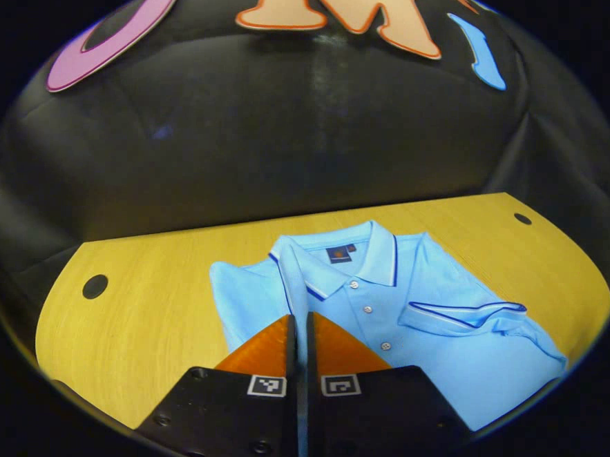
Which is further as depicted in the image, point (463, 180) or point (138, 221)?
point (463, 180)

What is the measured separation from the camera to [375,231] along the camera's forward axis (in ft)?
0.928

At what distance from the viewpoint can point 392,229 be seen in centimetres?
32.2

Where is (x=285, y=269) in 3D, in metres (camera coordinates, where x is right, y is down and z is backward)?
(-0.020, 0.049, -0.226)

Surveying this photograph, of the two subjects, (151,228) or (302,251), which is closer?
(302,251)

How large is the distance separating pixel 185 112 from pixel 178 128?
0.079 feet

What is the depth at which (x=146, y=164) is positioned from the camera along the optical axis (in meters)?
0.235

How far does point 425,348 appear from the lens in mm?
146

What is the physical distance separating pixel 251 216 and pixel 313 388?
293 mm

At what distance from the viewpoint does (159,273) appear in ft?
0.804

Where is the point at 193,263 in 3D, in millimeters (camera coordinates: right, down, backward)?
(-149, 53, -265)

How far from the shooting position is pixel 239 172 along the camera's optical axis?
0.923 ft

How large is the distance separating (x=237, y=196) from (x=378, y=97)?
26.1cm

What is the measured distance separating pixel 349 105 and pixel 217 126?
17.4 centimetres

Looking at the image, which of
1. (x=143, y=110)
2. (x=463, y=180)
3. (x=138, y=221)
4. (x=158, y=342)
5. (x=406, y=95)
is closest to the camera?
(x=158, y=342)

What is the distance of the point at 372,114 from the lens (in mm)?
263

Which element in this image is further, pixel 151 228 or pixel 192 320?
pixel 151 228

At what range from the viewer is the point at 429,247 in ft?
0.821

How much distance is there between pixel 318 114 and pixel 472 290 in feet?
1.017

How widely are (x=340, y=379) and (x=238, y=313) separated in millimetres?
130

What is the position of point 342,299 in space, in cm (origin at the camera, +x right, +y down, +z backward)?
(3.8, 8.0, -20.8)

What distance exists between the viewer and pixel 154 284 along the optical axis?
228 millimetres

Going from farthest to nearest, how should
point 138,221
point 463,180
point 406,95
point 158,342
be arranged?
point 463,180 > point 138,221 > point 406,95 > point 158,342
